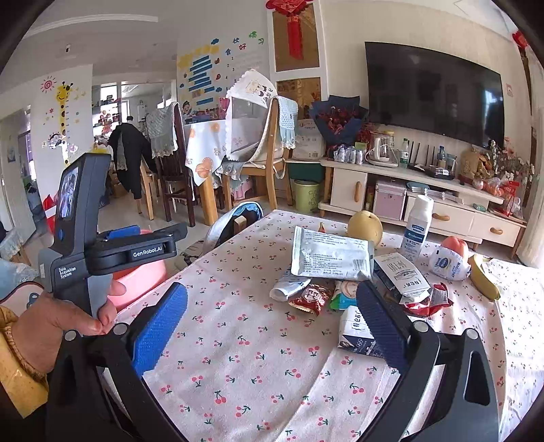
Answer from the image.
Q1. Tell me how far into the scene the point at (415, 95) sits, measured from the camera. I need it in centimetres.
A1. Around 103 cm.

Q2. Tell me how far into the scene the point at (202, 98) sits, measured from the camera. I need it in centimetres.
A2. Around 206 cm.

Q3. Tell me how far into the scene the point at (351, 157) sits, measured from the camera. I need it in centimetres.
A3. Around 129 cm.

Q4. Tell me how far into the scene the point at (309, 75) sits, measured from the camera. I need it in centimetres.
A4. Around 140 cm.

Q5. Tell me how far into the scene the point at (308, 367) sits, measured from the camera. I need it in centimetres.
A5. Around 20 cm.

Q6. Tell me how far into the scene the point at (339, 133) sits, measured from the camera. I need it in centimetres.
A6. Around 130 cm.

